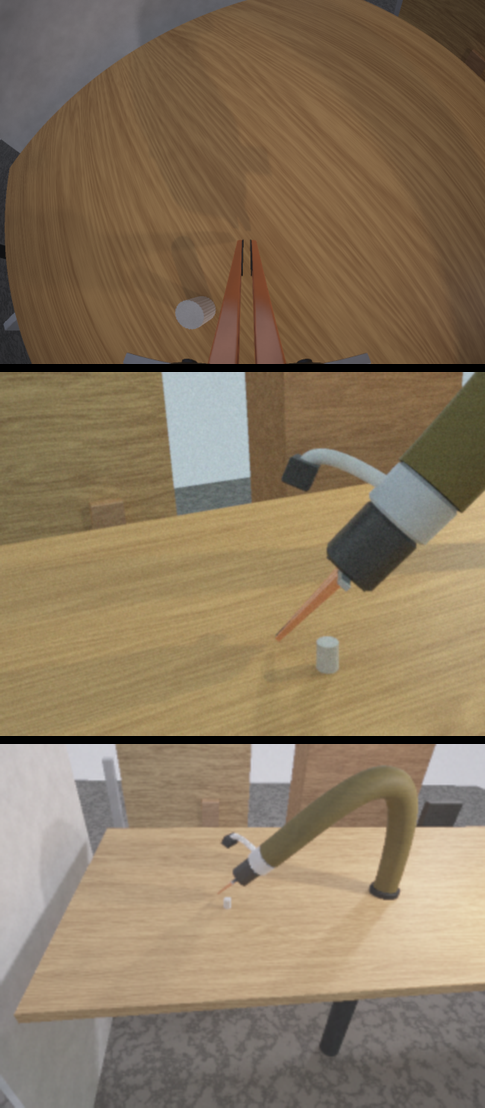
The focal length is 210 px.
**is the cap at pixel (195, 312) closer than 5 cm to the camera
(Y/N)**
N

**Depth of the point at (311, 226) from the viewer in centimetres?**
about 15.0 cm

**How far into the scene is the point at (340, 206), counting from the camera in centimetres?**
about 15.2 cm

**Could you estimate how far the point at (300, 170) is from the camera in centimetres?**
about 16.9 cm

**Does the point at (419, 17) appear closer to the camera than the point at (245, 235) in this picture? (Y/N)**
N

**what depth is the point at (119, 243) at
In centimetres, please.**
about 16.7 cm

